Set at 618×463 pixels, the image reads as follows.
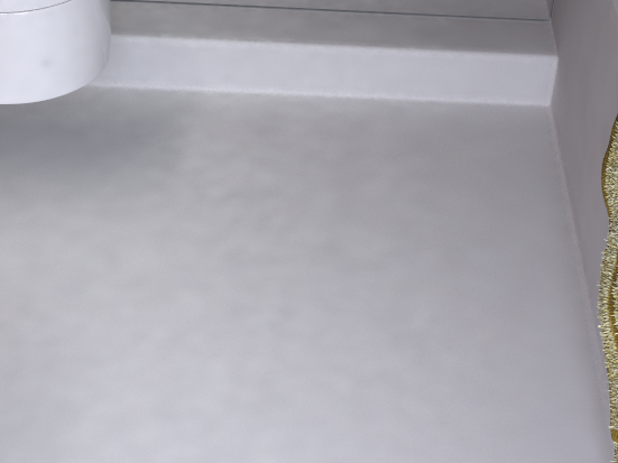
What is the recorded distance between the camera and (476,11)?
235 centimetres

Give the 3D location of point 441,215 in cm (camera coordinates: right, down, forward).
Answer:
(26, -3, 198)

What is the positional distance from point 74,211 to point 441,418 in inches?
34.0

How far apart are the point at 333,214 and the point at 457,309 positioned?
0.35 metres

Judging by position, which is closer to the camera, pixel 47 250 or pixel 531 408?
pixel 531 408

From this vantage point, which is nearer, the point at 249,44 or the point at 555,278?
the point at 555,278

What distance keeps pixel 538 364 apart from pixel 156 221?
2.61 feet

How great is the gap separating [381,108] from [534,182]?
1.37 feet

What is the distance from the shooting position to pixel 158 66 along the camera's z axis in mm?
2328

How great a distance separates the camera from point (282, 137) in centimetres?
220

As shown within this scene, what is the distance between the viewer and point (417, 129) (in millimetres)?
2227

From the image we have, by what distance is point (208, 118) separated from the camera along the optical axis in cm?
226

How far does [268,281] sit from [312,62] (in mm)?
657

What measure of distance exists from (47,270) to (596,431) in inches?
40.1

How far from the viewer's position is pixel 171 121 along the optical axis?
225 centimetres

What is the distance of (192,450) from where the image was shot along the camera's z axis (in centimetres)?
154

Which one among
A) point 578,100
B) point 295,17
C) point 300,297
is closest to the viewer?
point 300,297

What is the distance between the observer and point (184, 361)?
1.69m

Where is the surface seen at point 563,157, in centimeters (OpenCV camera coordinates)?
(55, -16, 211)

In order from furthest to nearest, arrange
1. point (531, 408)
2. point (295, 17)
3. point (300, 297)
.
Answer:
1. point (295, 17)
2. point (300, 297)
3. point (531, 408)

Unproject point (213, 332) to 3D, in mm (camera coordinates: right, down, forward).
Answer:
(-164, 175, 1741)

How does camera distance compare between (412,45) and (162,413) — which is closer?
(162,413)

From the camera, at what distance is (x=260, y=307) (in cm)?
179
